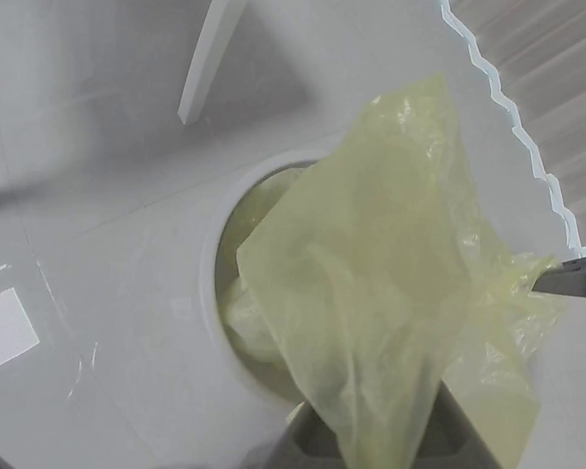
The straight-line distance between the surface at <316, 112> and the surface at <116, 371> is 53.6 centimetres.
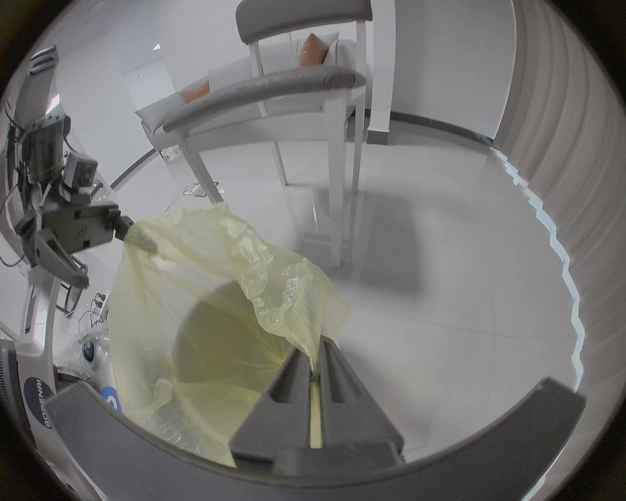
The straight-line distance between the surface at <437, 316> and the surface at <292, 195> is 68.3 centimetres.
